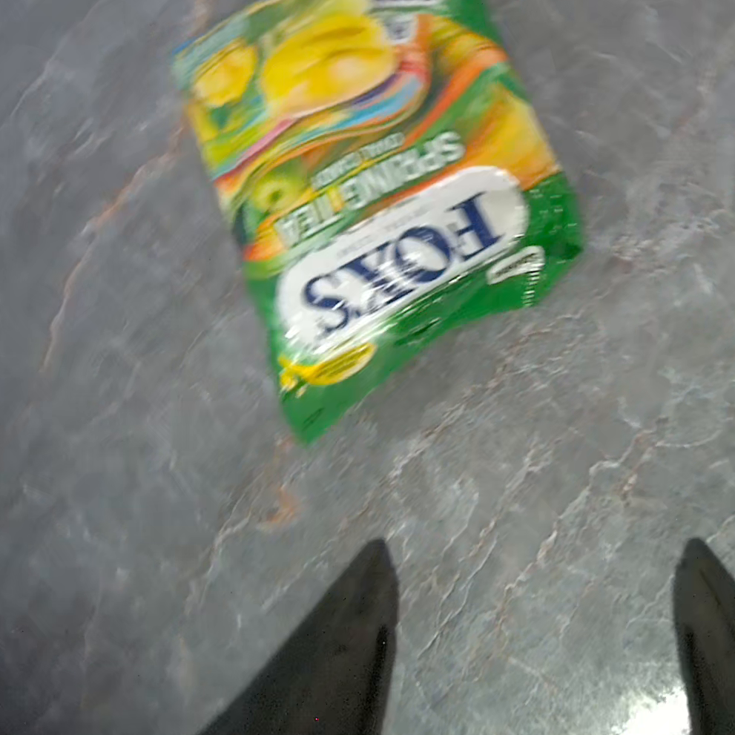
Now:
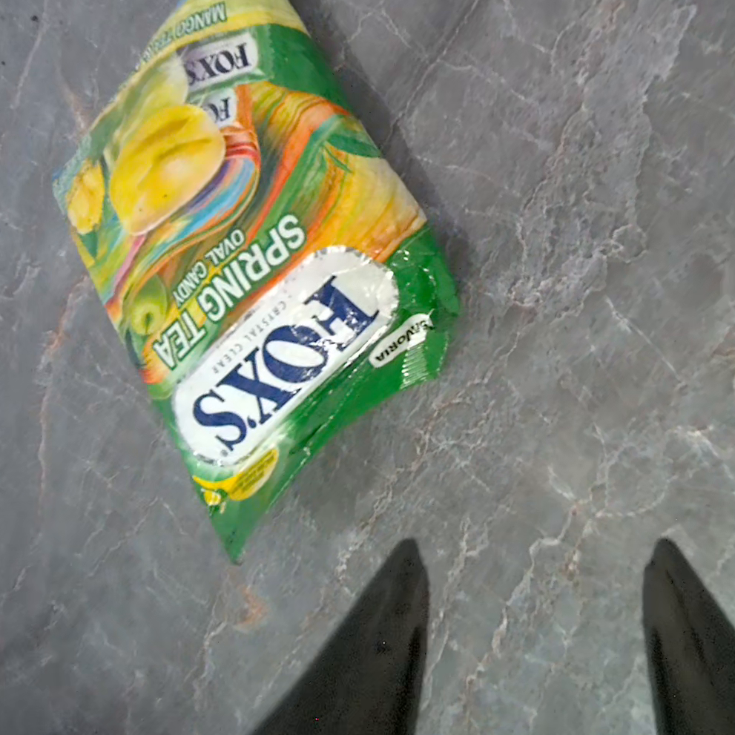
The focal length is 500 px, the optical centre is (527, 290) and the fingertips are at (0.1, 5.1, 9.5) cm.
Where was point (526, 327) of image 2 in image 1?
[622, 276]
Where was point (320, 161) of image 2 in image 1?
[486, 94]
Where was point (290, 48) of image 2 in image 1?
out of view
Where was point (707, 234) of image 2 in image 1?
out of view
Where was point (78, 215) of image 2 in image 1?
[210, 88]
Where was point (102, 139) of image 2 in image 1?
[262, 26]
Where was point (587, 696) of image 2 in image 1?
[620, 607]
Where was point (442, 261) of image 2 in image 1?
[572, 204]
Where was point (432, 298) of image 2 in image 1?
[550, 234]
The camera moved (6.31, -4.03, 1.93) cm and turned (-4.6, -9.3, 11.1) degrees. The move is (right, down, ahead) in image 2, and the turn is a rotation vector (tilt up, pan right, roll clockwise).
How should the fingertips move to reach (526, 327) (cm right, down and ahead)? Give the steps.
Same point in image 1: (622, 276)
Lens distortion: small
Corrected for the turn = (622, 276) rotated by (4.6, 9.3, -11.1) degrees = (701, 207)
Disparity in x = 701 - 526 = 175 px
Pixels from centre = 701 - 527 = 174 px
Depth = (focal length * move right - pixels from centre * move ahead) / disparity = (500 * 6.31 - 174 * 1.93) / 175 = (3155 - 335.82) / 175 = 2819.18 / 175 = 16.1 cm
Right of the camera = (x - centre x) * depth / focal length = (526 - 527) * 16.1 / 500 = 0.0 cm
Down from the camera = (y - centre y) * depth / focal length = (327 - 290) * 16.1 / 500 = 1.2 cm
Offset = (right, down, depth) - fingertips = (0.0, 1.2, 16.1) - (0.1, 5.1, 9.5) = (-0.1, -3.9, 6.6) cm
Is that point where the fingertips would close? no
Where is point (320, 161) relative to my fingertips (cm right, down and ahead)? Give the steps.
Same point in image 1: (486, 94)
Lens distortion: small
Corrected for the turn = (486, 94) rotated by (4.6, 9.3, -11.1) degrees = (525, 52)
Disparity in x = 525 - 320 = 205 px
Pixels from centre = 525 - 527 = -2 px
Depth = (focal length * move right - pixels from centre * move ahead) / disparity = (500 * 6.31 - (-2) * 1.93) / 205 = (3155 - (-3.86)) / 205 = 3158.86 / 205 = 15.4 cm
Right of the camera ~ -6.4 cm
Down from the camera ~ -3.7 cm
Offset = (right, down, depth) - fingertips = (-6.4, -3.7, 15.4) - (0.1, 5.1, 9.5) = (-6.5, -8.8, 5.9) cm
Is that point where the fingertips would close? no
